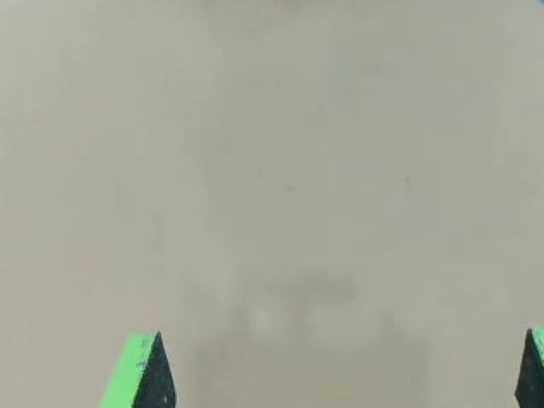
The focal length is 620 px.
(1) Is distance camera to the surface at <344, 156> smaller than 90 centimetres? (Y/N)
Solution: Y.
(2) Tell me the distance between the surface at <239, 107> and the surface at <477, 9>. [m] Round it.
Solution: 0.22 metres.
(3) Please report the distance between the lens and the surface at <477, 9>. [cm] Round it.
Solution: 49 centimetres.
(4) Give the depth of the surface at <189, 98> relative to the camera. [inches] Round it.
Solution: 19 inches.
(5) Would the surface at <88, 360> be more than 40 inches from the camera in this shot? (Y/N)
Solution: N.
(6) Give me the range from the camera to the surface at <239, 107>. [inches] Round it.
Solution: 19 inches.
